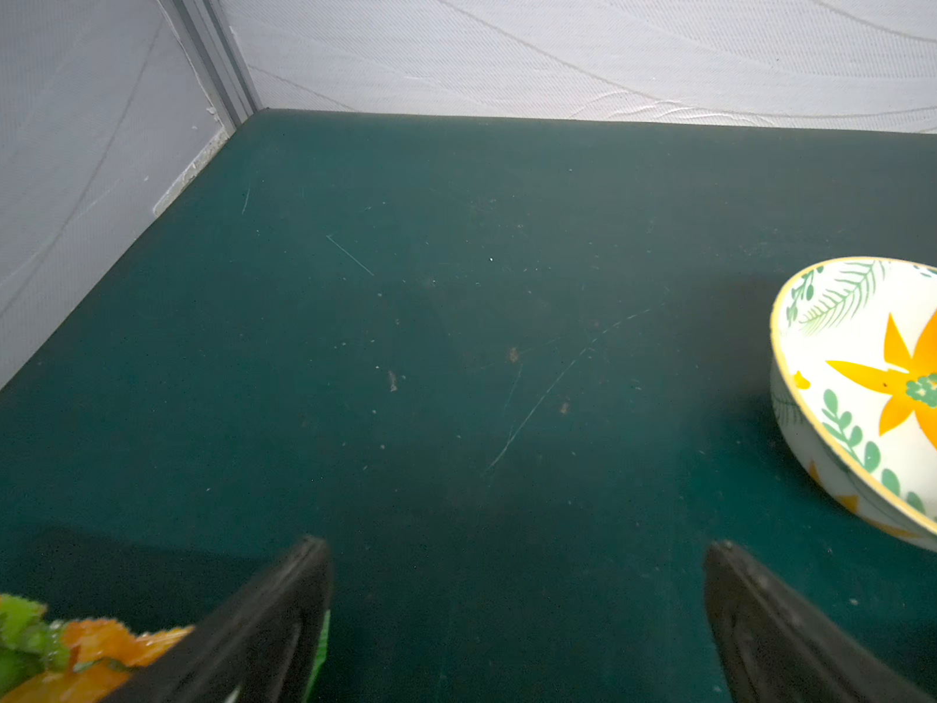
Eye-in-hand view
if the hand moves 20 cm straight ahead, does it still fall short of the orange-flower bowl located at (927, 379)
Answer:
No.
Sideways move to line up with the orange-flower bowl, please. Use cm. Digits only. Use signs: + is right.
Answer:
18.6
